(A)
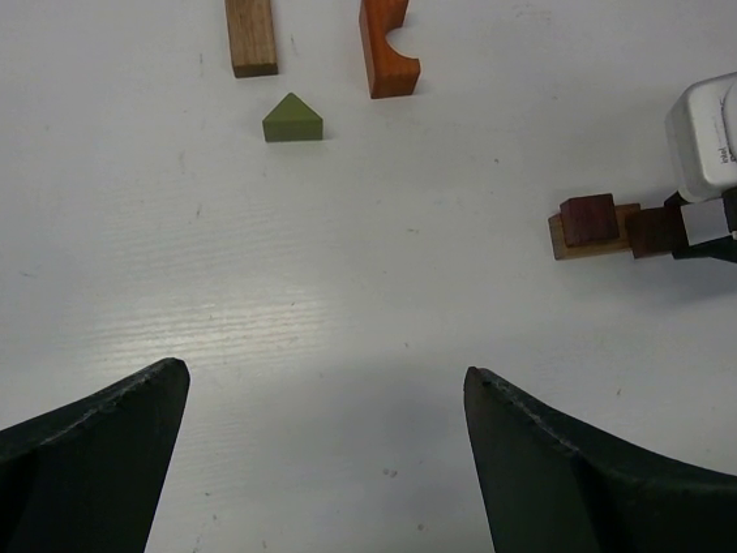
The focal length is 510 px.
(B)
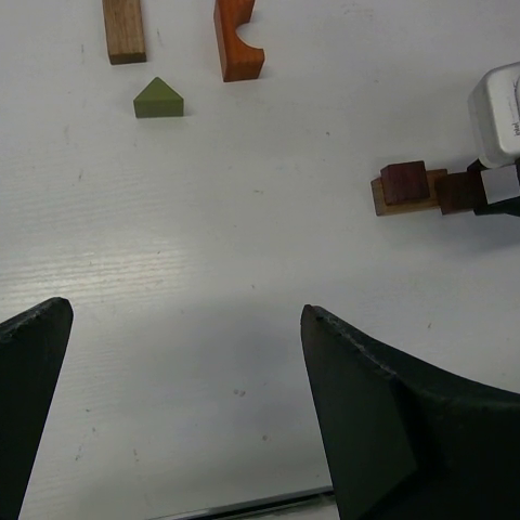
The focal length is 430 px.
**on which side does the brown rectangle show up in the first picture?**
Left

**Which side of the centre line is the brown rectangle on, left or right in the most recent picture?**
Left

